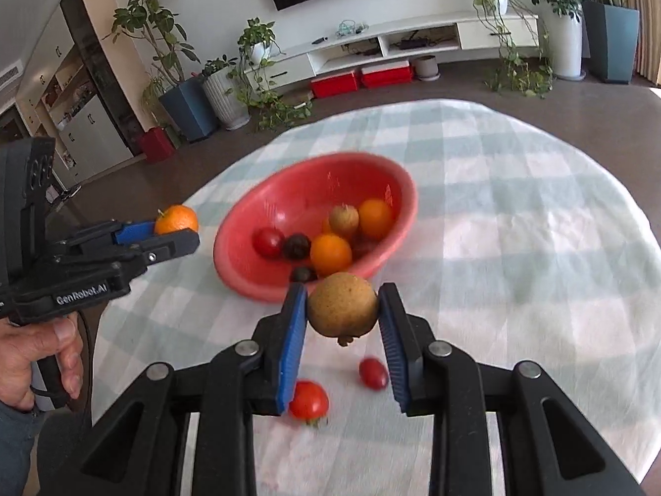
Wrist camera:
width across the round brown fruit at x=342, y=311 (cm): 3
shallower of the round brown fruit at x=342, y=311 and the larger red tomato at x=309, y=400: round brown fruit
